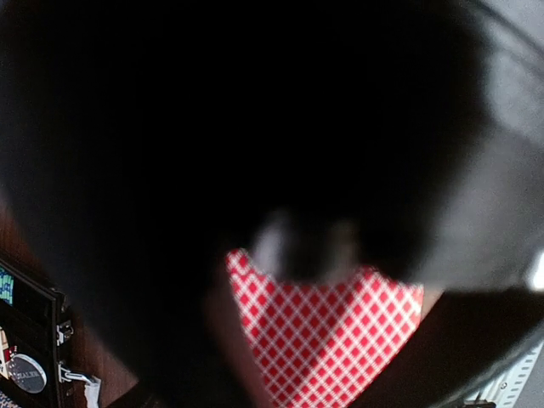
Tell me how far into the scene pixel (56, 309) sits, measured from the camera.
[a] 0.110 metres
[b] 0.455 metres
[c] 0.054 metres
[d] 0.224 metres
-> d
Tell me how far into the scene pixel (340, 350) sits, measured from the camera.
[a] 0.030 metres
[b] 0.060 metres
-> b
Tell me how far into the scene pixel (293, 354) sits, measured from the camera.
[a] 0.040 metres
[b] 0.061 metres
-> b
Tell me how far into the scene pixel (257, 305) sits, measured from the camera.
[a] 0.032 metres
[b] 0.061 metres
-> b
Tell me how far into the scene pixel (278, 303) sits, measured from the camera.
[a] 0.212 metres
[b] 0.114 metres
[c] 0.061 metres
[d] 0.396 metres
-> c
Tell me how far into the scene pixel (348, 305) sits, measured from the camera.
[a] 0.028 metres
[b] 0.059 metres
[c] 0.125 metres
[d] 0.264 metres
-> b
